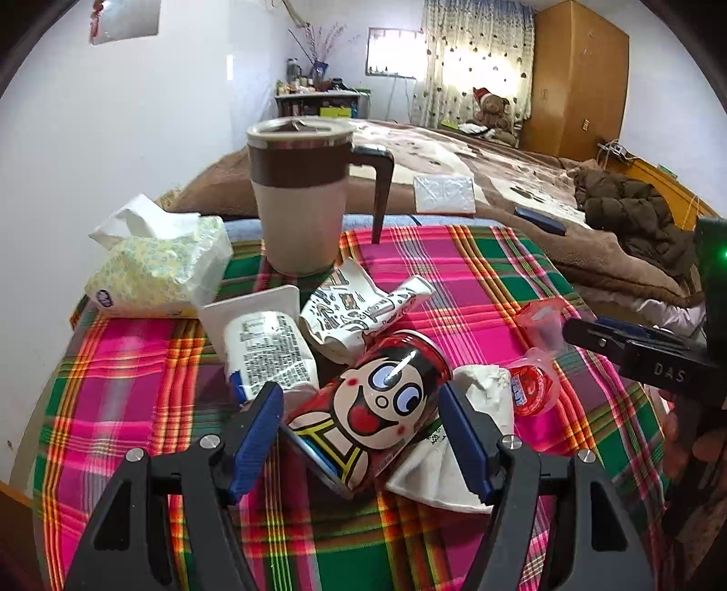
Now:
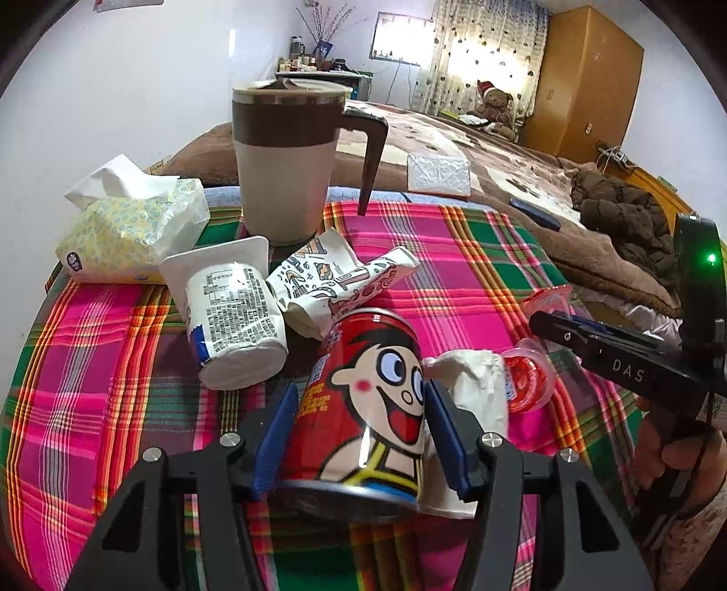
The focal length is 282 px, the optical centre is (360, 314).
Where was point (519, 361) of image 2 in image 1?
[527, 370]
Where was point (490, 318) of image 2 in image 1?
[500, 331]
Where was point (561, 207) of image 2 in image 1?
[566, 209]
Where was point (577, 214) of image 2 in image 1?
[582, 214]
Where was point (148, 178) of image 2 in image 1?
[171, 218]
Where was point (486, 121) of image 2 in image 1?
[486, 128]
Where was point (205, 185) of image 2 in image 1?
[223, 220]
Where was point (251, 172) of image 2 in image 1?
[271, 212]
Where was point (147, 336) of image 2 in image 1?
[185, 367]
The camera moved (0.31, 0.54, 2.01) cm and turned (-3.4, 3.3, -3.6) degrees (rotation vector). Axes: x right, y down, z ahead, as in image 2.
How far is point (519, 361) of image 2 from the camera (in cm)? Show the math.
Match in image 1: (527, 370)
Lens distortion: too large to triangulate
Depth by eye ≈ 15.0 cm
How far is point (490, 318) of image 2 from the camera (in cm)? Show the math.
Match in image 1: (500, 331)
Lens distortion: too large to triangulate
Depth by eye ≈ 20.4 cm
